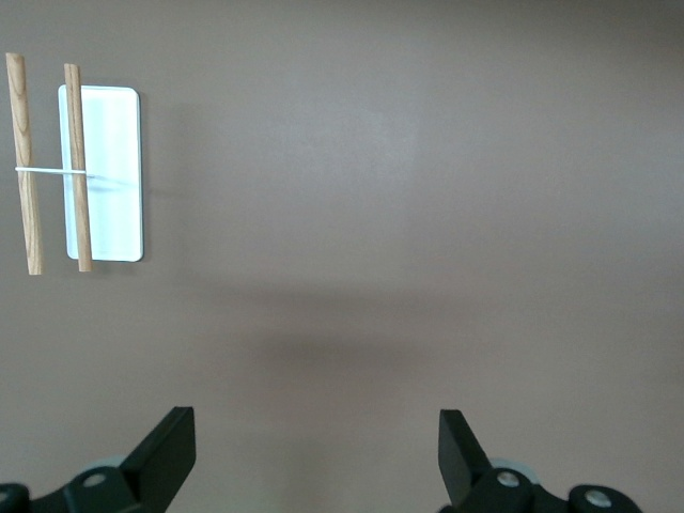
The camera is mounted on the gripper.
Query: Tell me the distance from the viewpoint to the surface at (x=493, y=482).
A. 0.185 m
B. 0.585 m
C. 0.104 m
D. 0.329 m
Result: C
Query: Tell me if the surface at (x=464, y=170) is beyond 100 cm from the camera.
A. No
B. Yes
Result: A
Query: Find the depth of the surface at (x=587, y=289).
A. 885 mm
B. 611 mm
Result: B
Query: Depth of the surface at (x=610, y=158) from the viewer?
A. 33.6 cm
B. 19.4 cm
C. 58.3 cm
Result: C
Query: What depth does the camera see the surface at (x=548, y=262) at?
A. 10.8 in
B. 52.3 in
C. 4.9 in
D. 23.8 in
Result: D
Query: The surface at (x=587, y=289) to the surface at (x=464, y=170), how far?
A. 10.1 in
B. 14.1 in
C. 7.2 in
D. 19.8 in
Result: A
